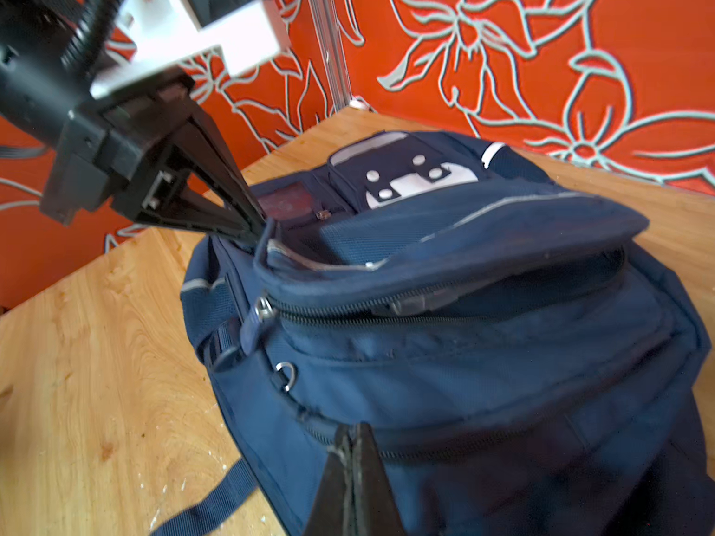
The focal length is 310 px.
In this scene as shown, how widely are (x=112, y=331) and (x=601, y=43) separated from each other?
0.672 meters

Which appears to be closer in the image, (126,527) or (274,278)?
(274,278)

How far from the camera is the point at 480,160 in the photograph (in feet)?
1.175

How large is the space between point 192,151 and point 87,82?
0.172ft

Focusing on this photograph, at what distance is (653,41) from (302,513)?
1.626ft

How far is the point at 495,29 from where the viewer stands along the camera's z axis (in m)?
0.424

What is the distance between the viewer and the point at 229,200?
0.649 feet

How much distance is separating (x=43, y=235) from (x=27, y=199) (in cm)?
5.9

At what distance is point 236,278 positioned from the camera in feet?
0.833

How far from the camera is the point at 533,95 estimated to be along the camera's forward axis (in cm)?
43.4

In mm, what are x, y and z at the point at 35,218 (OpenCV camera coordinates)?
(-509, -74, 482)

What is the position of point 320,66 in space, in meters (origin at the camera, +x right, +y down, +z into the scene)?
(-0.082, -0.419, 0.680)

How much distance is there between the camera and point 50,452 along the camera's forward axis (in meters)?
0.305

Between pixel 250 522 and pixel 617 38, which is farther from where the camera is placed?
pixel 617 38

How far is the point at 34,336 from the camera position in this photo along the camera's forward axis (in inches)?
16.70

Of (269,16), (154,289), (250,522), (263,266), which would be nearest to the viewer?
(269,16)

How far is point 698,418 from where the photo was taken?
198 millimetres

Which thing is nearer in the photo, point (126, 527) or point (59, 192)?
point (59, 192)

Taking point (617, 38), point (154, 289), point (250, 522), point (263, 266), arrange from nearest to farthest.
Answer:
point (263, 266), point (250, 522), point (617, 38), point (154, 289)

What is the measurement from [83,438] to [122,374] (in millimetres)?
62

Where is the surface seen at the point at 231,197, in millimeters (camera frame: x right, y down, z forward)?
(-81, -42, 197)

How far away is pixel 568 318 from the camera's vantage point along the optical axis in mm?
193

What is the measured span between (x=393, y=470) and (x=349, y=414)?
4.1 centimetres
